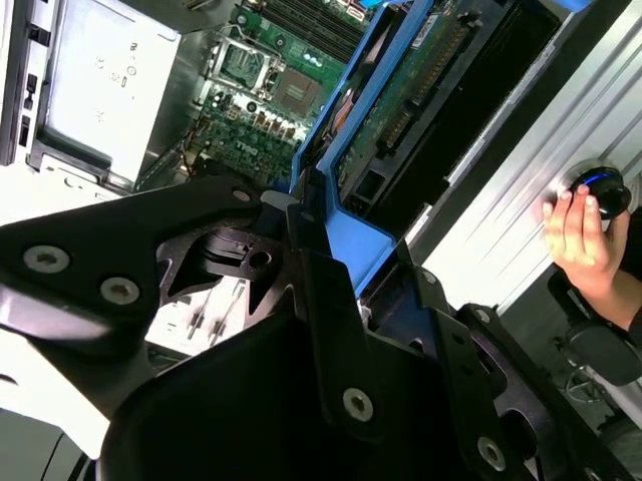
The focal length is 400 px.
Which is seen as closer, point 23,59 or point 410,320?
point 410,320

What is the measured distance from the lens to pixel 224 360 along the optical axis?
70 millimetres

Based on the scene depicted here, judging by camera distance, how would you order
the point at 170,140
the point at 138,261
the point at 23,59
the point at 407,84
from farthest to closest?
1. the point at 170,140
2. the point at 23,59
3. the point at 407,84
4. the point at 138,261

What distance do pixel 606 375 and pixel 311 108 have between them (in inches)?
33.70

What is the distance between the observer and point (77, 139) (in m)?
0.319

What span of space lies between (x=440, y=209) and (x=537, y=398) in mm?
251

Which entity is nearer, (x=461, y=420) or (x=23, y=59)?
(x=461, y=420)

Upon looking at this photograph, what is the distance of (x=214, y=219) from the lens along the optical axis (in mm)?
96

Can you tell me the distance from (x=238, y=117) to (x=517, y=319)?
5.178 feet

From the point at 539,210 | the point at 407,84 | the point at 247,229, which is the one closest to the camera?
the point at 247,229

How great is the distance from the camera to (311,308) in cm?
8.1

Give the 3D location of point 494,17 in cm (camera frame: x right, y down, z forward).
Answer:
(5.0, -6.3, 11.2)

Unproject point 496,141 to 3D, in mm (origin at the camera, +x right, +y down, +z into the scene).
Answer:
(136, -75, 305)

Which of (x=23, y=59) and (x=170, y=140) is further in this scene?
(x=170, y=140)

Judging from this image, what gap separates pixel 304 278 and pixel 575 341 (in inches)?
35.50

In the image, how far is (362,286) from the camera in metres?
0.134

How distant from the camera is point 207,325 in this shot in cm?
61.7

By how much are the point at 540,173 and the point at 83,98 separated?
504 millimetres

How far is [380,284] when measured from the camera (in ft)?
0.446

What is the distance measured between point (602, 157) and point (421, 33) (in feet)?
1.580

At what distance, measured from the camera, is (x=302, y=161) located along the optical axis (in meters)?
0.214

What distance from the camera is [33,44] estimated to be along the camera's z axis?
0.274 meters

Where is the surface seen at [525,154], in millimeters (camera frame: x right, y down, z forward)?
(255, -104, 490)
